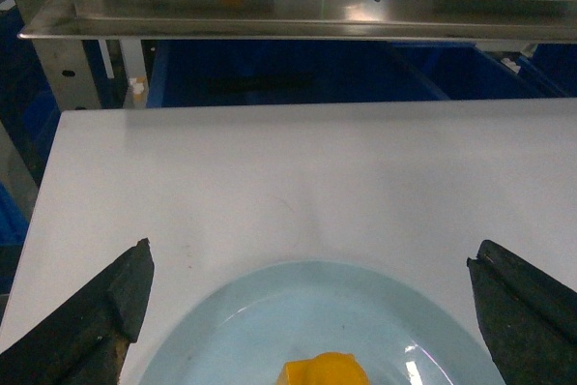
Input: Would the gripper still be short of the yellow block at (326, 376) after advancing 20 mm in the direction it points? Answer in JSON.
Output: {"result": false}
